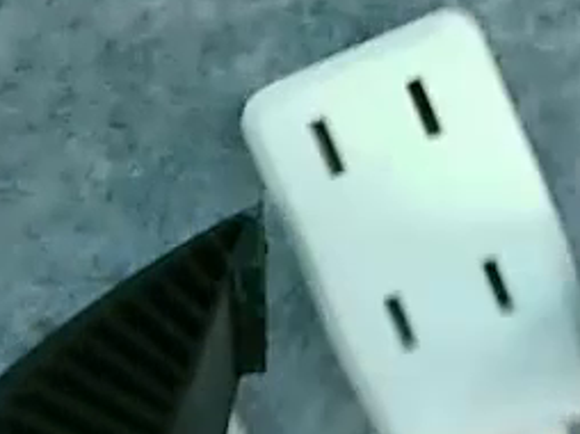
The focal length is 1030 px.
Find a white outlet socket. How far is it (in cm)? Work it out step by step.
Location: (389, 170)
Endpoints: (323, 322), (558, 222)
Size in pixels = sqrt((558 - 323)**2 + (322 - 222)**2) = 255 px
Physical size ~ 3.1 cm
Depth = focal length * physical size / size in pixels = 1030 * 3.1 / 255 = 12.5 cm
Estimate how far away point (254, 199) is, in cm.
14.0
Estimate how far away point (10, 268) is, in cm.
14.8
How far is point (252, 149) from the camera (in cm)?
13.9
